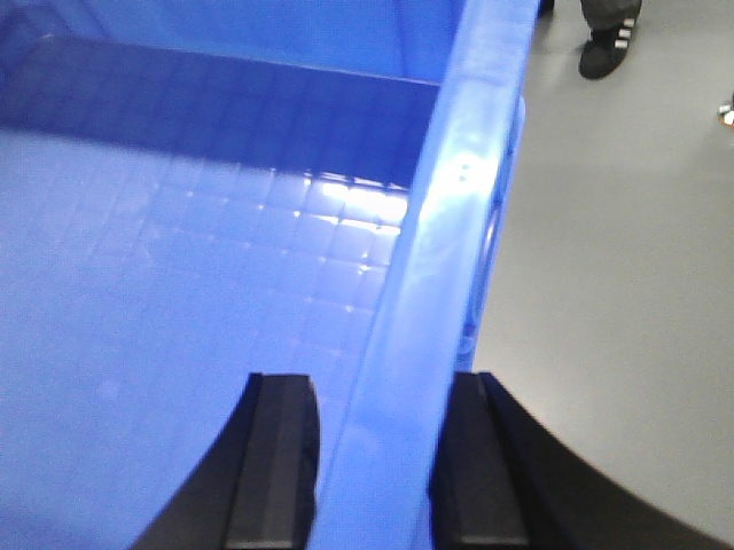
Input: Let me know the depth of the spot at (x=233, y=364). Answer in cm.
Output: 26.8 centimeters.
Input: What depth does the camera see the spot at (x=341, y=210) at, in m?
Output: 0.290 meters.
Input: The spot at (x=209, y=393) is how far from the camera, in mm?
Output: 263 millimeters.
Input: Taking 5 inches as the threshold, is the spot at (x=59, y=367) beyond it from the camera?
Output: Yes.
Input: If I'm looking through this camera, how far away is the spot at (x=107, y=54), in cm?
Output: 35.6 centimeters.
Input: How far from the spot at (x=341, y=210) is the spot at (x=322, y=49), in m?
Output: 0.093 meters.
